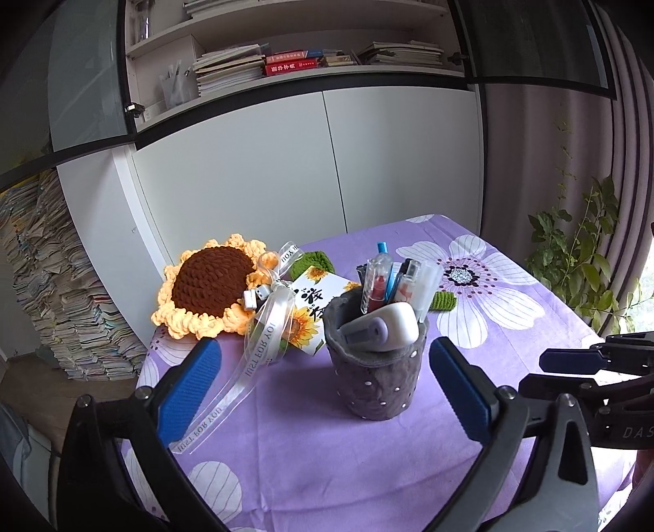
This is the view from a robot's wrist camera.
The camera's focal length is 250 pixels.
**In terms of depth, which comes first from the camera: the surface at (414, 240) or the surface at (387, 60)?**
surface at (414, 240)

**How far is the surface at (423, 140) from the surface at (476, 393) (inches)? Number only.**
28.8

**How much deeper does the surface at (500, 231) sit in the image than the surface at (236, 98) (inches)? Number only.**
11.2

